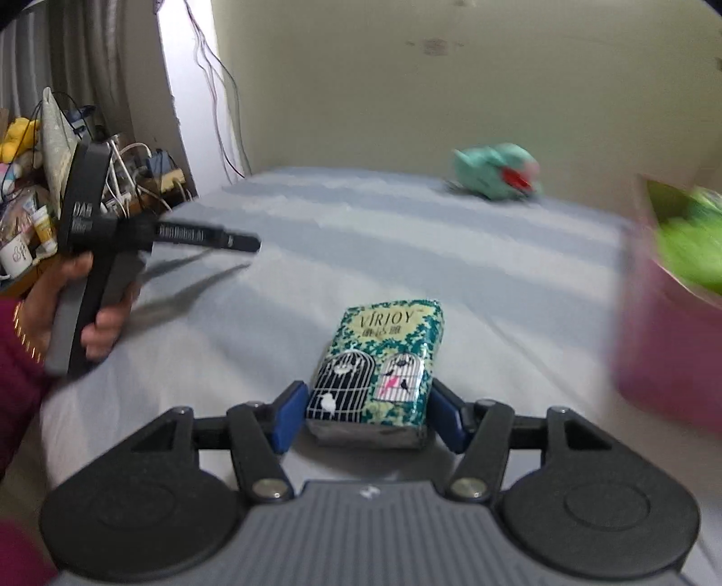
Input: Of the striped bed sheet at pixel (406, 253) and the teal plush toy at pixel (494, 178), which has the smaller depth?
Output: the striped bed sheet
Input: What distance separates the green tissue pack at pixel (381, 368) from the camera?
Output: 13.4 centimetres
Input: Do you think the spot at pixel (306, 336) or the spot at pixel (229, 469) is closer to the camera?
Output: the spot at pixel (229, 469)
Input: I want to know how far the spot at pixel (549, 317) is from the camera.
Output: 20.8 centimetres
Input: closer to camera: the spot at pixel (250, 157) or the spot at pixel (237, 295)?
Output: the spot at pixel (237, 295)
